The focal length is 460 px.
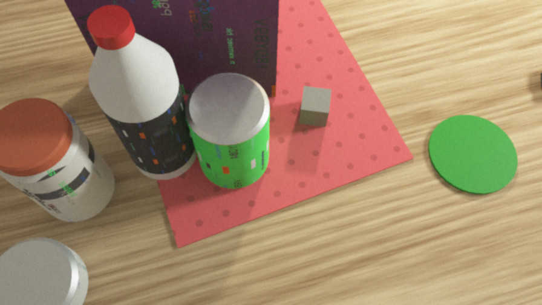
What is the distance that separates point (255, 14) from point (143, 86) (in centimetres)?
12.7

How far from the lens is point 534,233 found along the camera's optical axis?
47.3 centimetres

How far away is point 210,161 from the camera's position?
1.420 ft

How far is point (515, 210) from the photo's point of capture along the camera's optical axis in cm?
48.4

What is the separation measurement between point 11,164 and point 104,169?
0.343ft

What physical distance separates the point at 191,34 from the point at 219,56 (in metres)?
0.041

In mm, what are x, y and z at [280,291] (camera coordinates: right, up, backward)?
(9, -134, -445)

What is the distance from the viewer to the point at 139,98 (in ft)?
1.182

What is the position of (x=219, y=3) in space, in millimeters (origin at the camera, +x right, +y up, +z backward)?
(-45, 131, -405)

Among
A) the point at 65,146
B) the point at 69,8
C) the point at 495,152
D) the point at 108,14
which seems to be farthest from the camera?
the point at 495,152

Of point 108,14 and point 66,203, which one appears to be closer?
point 108,14

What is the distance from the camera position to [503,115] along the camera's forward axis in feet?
1.755

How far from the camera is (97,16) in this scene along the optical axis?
0.326 meters

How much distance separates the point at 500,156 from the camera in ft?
1.663

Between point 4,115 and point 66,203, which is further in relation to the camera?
point 66,203

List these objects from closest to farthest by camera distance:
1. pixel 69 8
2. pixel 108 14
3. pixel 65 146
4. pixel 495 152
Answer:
pixel 108 14 → pixel 65 146 → pixel 69 8 → pixel 495 152

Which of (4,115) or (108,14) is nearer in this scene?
(108,14)

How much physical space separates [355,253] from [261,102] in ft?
0.593

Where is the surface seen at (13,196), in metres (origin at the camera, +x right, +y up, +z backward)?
(-0.270, -0.046, -0.485)

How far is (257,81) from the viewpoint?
511mm

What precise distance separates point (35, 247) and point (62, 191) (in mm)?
67

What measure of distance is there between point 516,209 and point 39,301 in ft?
1.550

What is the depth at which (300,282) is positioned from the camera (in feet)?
1.473
